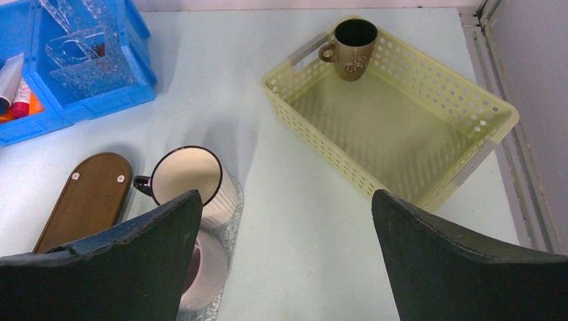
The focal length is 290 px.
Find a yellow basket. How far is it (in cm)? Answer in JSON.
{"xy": [375, 120], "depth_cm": 47.1}
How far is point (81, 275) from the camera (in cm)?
6.3
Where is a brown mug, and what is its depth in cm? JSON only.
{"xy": [351, 40], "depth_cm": 47.8}
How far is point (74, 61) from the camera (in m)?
0.51
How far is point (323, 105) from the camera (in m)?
0.49
